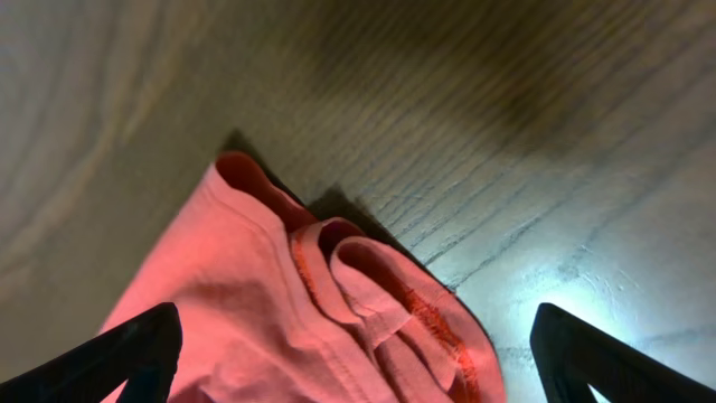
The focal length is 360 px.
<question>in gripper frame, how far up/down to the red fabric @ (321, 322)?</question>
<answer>44 millimeters down</answer>
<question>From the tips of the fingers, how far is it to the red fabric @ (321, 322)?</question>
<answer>68 millimeters</answer>
